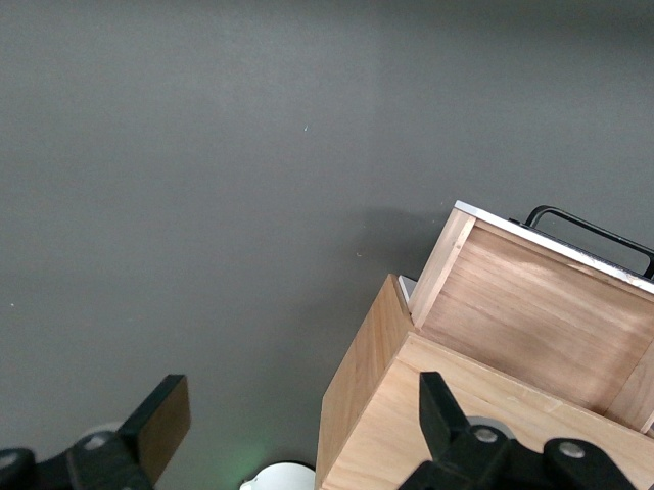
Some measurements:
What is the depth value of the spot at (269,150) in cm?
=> 58.3 centimetres or so.
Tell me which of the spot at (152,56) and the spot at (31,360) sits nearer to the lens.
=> The spot at (152,56) is nearer the lens.
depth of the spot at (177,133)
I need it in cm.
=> Depth: 58.3 centimetres.
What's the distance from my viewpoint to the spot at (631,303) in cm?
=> It's roughly 49.4 centimetres from the lens.
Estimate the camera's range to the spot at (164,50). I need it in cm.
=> It's about 55.3 centimetres away.
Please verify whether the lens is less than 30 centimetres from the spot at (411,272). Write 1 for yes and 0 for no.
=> 0
